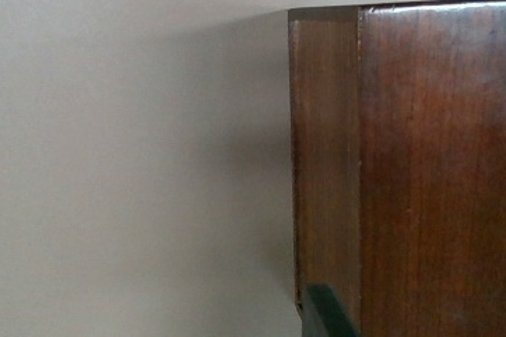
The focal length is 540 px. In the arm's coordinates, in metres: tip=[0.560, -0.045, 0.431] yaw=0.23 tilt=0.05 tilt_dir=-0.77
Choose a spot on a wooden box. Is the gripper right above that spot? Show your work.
Wooden box: at (457, 123)
Going straight down, the gripper lands at: (158, 114)
Offset right in the picture ≈ 0.220 m
Offset up in the picture ≈ 0.018 m
Picture right, in the arm's axes = (cos(yaw), sin(yaw)) = (cos(0.23), sin(0.23)) = (0.974, 0.228)
Picture up, in the arm's axes = (-sin(yaw), cos(yaw)) = (-0.228, 0.974)
Move = offset right * picture right + offset up * picture up = 0.220 * (0.974, 0.228) + 0.018 * (-0.228, 0.974) = (0.210, 0.068) m
New position = tip + move = (0.560, -0.045) + (0.210, 0.068) = (0.770, 0.023) m
Distance to move = sqrt(0.210^2 + 0.068^2) = 0.221 m
Lined up (within 0.02 m)? 0.221 >= 0.02, so no
